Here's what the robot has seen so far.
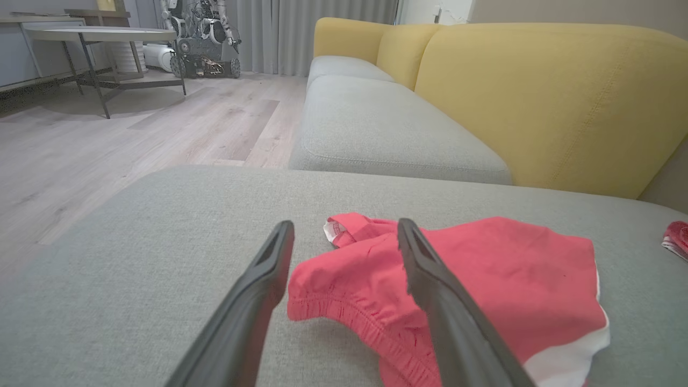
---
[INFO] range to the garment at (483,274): 0.20 metres.
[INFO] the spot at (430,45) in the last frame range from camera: 1.33 metres.
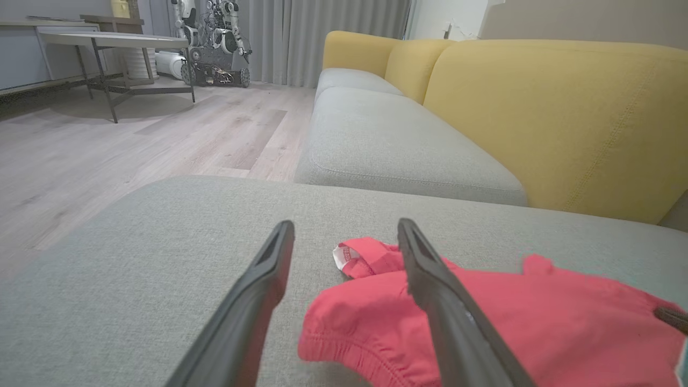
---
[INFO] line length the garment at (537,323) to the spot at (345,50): 2.86 metres.
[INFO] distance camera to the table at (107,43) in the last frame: 1.36 metres.
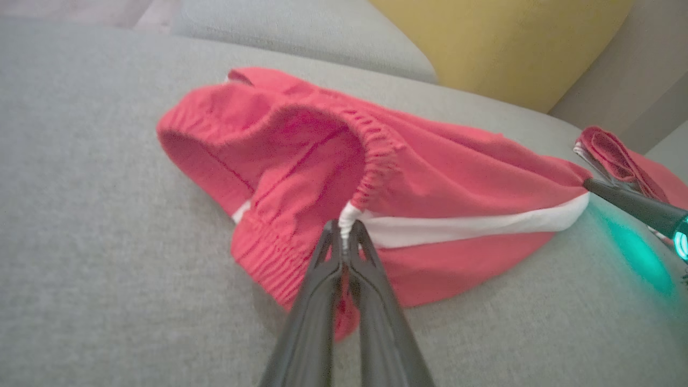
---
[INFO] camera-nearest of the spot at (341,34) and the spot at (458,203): The spot at (458,203).
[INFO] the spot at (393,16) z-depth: 0.84 metres.
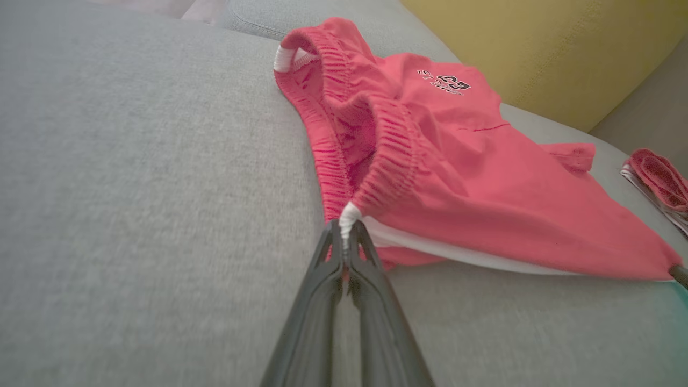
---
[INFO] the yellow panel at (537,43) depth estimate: 0.51 metres.
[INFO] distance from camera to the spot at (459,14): 0.72 metres.
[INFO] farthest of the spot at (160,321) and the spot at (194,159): The spot at (194,159).
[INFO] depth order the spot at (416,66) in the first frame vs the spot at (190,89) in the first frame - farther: The spot at (190,89) in the first frame.
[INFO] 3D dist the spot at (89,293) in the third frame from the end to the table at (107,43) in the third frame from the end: 1.85 metres.
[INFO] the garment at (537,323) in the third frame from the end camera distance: 0.17 metres.
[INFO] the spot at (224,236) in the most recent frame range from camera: 0.12 metres.
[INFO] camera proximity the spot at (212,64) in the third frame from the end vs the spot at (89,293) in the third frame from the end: The spot at (89,293) in the third frame from the end.
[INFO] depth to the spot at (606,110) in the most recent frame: 0.60 metres.
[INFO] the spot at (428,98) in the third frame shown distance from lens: 0.33 metres.
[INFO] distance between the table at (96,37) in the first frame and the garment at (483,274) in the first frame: 2.08 metres.
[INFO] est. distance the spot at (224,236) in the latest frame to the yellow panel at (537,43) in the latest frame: 0.69 metres.
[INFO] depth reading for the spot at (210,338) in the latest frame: 0.09 metres.
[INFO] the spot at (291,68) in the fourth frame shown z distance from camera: 0.20 metres.
